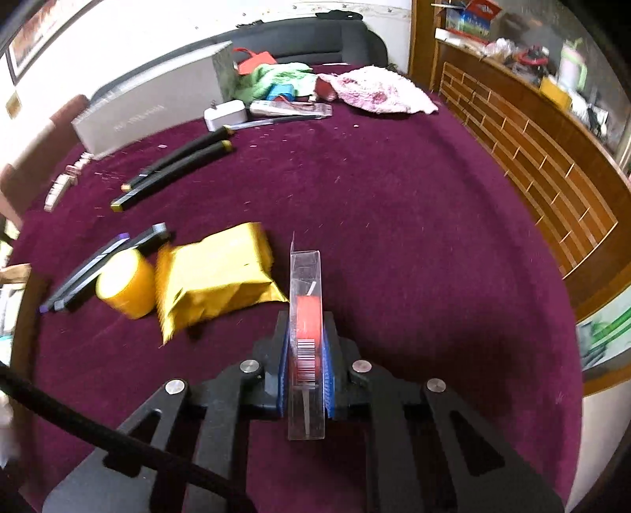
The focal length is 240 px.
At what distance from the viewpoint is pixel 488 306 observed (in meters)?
0.13

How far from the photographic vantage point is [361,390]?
6.8cm

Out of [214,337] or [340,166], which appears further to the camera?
[340,166]

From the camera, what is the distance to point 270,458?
0.319 feet

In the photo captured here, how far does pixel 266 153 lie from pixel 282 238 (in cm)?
11.3

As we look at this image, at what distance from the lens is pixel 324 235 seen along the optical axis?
170 millimetres

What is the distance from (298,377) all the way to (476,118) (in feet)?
3.34

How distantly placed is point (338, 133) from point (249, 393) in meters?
0.26

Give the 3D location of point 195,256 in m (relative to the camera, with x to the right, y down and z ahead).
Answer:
(-0.068, -0.001, 0.142)

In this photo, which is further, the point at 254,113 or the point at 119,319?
the point at 254,113

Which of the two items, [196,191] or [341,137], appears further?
[341,137]

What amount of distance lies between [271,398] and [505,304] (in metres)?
0.17

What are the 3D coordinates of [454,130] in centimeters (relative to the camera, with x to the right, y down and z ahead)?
(19.2, -16.2, 23.1)

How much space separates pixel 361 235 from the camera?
16.7 cm

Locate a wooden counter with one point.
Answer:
(552, 130)

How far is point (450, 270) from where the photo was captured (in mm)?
146

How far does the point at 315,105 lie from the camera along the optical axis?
10.79 inches

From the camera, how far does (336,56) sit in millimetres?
934
